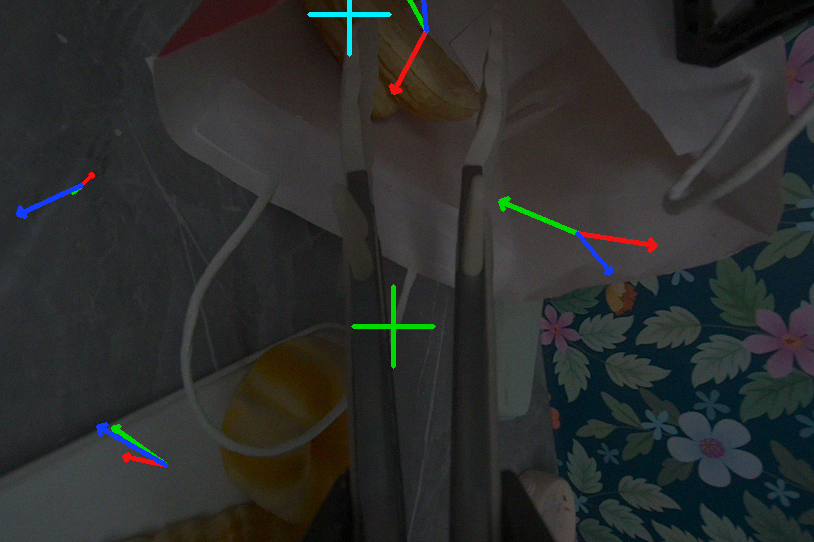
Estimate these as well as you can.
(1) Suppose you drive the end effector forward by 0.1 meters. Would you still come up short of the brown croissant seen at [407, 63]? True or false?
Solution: True.
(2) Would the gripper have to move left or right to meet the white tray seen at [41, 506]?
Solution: I'd say left.
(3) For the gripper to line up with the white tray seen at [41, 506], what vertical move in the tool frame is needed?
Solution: A correction of 0.070 meters down.
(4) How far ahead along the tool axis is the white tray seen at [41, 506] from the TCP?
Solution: 0.045 meters in the pointing direction.
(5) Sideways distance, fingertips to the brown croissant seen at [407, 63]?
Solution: 0.006 meters to the left, approximately.
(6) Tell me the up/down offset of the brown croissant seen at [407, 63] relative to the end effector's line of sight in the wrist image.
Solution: Should be 0.080 meters up.
